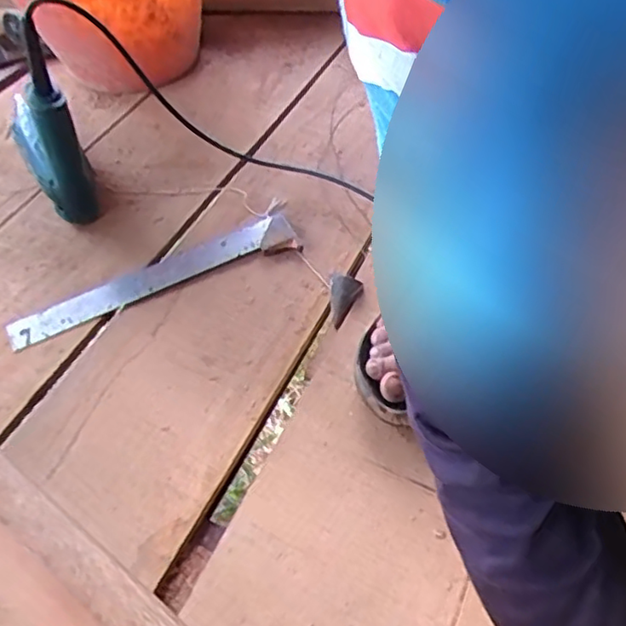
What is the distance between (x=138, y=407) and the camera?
0.59 m

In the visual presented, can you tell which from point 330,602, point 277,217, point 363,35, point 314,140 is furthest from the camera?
point 314,140

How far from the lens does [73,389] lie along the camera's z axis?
0.60 m

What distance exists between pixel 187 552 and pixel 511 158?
1.445ft

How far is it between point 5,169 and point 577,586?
72.9cm

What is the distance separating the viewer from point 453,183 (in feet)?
0.67

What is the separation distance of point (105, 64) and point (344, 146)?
0.32 metres

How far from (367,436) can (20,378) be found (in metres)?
0.33

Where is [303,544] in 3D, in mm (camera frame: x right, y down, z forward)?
(-6, 185, 513)

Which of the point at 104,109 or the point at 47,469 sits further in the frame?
the point at 104,109

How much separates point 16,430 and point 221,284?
0.23 m

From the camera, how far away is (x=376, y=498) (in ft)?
1.73

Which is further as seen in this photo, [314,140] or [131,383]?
[314,140]

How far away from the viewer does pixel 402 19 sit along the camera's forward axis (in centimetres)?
19.1

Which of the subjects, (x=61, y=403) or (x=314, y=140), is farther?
(x=314, y=140)

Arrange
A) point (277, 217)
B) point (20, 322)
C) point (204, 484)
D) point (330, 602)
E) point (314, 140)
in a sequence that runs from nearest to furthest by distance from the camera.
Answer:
1. point (330, 602)
2. point (204, 484)
3. point (20, 322)
4. point (277, 217)
5. point (314, 140)

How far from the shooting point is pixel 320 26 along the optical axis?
93.0cm

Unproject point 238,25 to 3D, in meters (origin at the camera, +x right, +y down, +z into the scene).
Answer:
(-0.112, -0.433, 0.930)

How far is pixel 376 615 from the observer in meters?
0.48

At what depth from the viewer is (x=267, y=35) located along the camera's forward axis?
925 mm

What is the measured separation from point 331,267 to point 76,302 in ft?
0.85

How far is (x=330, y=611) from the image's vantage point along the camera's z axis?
1.590 feet

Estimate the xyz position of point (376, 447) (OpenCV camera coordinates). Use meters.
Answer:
(0.057, 0.117, 0.549)
